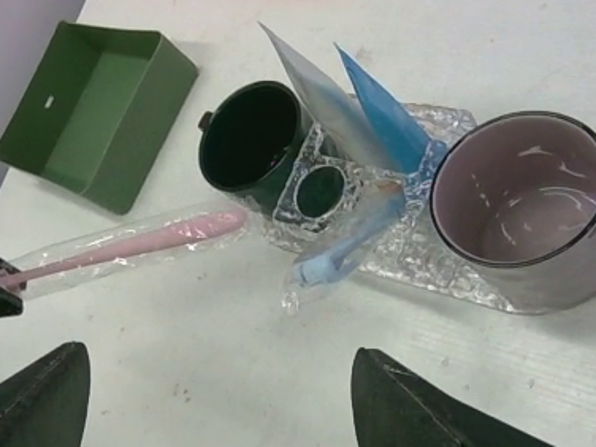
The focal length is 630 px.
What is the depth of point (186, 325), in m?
0.551
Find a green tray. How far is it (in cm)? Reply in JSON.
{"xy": [108, 89], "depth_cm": 74.0}
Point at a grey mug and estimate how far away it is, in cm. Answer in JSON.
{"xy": [527, 203], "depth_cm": 38.6}
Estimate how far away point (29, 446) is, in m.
0.105
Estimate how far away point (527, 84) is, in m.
0.428
